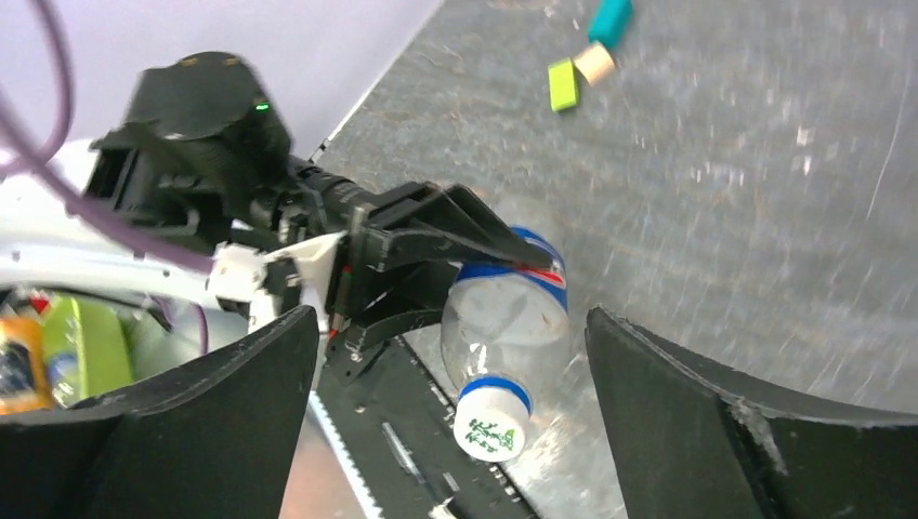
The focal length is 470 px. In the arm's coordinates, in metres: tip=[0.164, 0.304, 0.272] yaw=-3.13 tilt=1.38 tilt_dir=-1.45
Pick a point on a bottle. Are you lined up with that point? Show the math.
Bottle: pixel (505, 343)
Going straight down, the gripper lands at: (625, 417)
Error right in the picture ≈ -0.015 m
Error up in the picture ≈ 0.012 m
Picture right, in the arm's axes = (cos(yaw), sin(yaw)) = (cos(-3.13), sin(-3.13)) = (-1.000, -0.012)
Picture up, in the arm's axes = (-sin(yaw), cos(yaw)) = (0.012, -1.000)
Move = error right × picture right + error up × picture up = -0.015 × (-1.000, -0.012) + 0.012 × (0.012, -1.000) = (0.015, -0.012) m
New position = tip + move = (0.164, 0.304) + (0.015, -0.012) = (0.179, 0.292) m
Length of the move = √(0.015² + (-0.012)²) = 0.019 m
Lined up (within 0.02 m)? 0.019 < 0.02, so yes
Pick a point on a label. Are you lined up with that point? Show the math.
Label: pixel (549, 278)
Going straight down, the gripper lands at: (625, 417)
Error right in the picture ≈ -0.009 m
Error up in the picture ≈ 0.067 m
Picture right, in the arm's axes = (cos(yaw), sin(yaw)) = (cos(-3.13), sin(-3.13)) = (-1.000, -0.012)
Picture up, in the arm's axes = (-sin(yaw), cos(yaw)) = (0.012, -1.000)
Move = error right × picture right + error up × picture up = -0.009 × (-1.000, -0.012) + 0.067 × (0.012, -1.000) = (0.010, -0.067) m
New position = tip + move = (0.164, 0.304) + (0.010, -0.067) = (0.174, 0.237) m
Length of the move = √(0.010² + (-0.067)²) = 0.068 m
Lined up (within 0.02 m)? 0.068 ≥ 0.02, so no
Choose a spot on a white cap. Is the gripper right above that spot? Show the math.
White cap: pixel (492, 413)
Going straight down, the gripper lands at: (625, 417)
Error right in the picture ≈ -0.010 m
Error up in the picture ≈ -0.024 m
Picture right, in the arm's axes = (cos(yaw), sin(yaw)) = (cos(-3.13), sin(-3.13)) = (-1.000, -0.012)
Picture up, in the arm's axes = (-sin(yaw), cos(yaw)) = (0.012, -1.000)
Move = error right × picture right + error up × picture up = -0.010 × (-1.000, -0.012) + (-0.024) × (0.012, -1.000) = (0.010, 0.024) m
New position = tip + move = (0.164, 0.304) + (0.010, 0.024) = (0.174, 0.328) m
Length of the move = √(0.010² + 0.024²) = 0.026 m
Lined up (within 0.02 m)? 0.026 ≥ 0.02, so no
